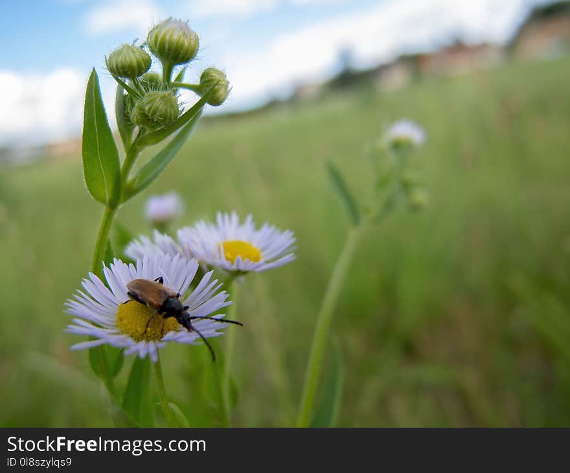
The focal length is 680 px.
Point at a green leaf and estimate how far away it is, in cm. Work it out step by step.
Location: (99, 148)
Edge pixels: (91, 71), (105, 202)
Span in pixels = √((105 - 91)² + (202 - 71)²) = 132 px
Physical span ≈ 1.5 cm
Distance = focal length × physical span / span in pixels = 680 × 1.5 / 132 = 7.7 cm
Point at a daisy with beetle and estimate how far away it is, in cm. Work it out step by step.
Location: (148, 306)
Edge pixels: (68, 311), (228, 301)
Span in pixels = √((228 - 68)² + (311 - 301)²) = 160 px
Physical span ≈ 1.8 cm
Distance = focal length × physical span / span in pixels = 680 × 1.8 / 160 = 7.7 cm
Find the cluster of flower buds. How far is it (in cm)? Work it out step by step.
Location: (155, 85)
Edge pixels: (127, 91), (216, 69)
Span in pixels = √((216 - 127)² + (91 - 69)²) = 92 px
Physical span ≈ 1.0 cm
Distance = focal length × physical span / span in pixels = 680 × 1.0 / 92 = 7.4 cm
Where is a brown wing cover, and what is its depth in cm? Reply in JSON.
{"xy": [150, 291], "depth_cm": 7.3}
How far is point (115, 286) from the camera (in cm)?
7.5
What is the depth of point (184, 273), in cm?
7.6
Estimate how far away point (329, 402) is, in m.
0.09
